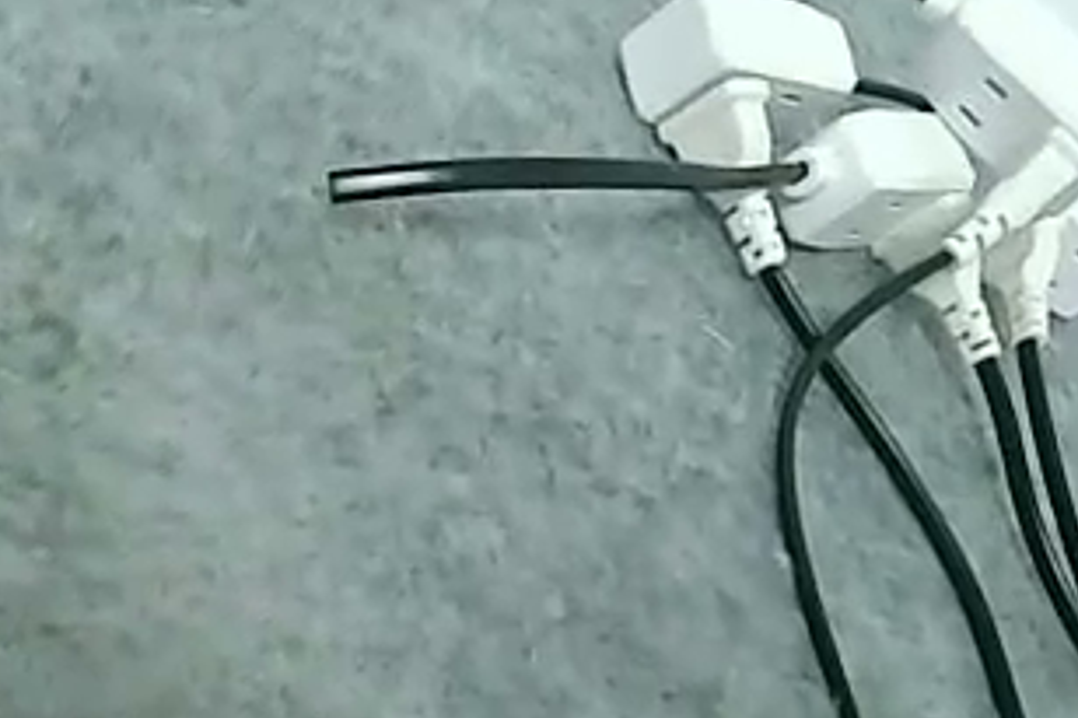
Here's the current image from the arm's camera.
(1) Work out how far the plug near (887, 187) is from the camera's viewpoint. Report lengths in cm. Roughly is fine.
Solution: 35 cm.
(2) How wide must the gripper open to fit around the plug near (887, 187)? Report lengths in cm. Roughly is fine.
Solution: 3 cm.
